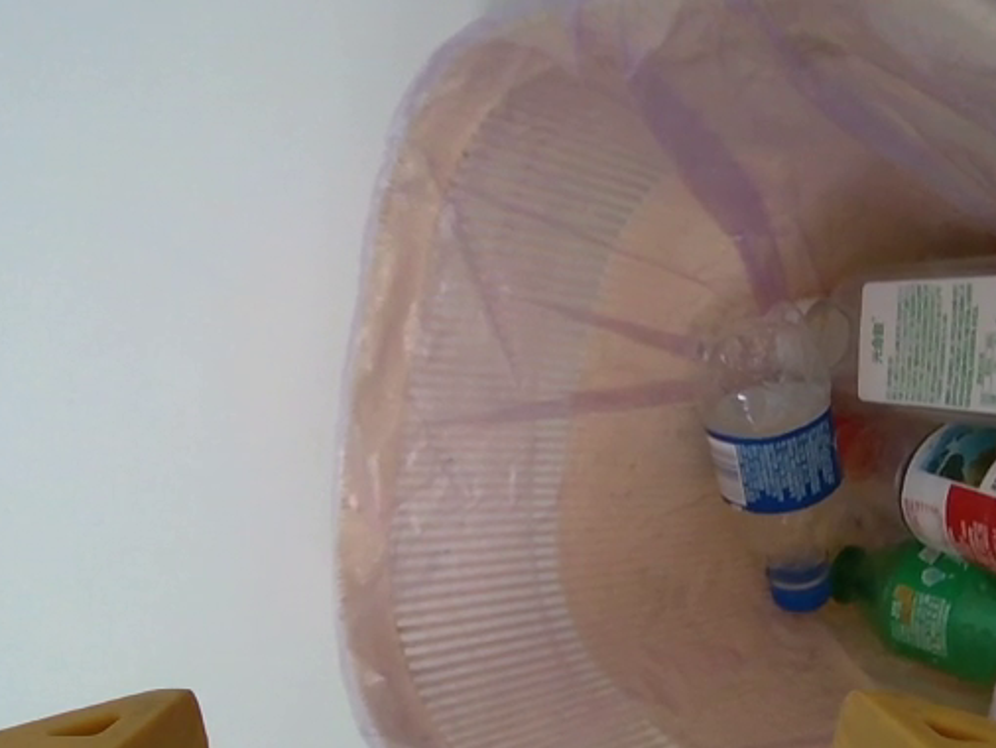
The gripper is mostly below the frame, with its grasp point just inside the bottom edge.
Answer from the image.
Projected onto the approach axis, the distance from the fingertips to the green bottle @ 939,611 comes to 21.1 centimeters.
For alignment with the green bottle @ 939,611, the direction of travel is right.
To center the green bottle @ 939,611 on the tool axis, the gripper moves 18.9 centimeters right and 15.0 centimeters down.
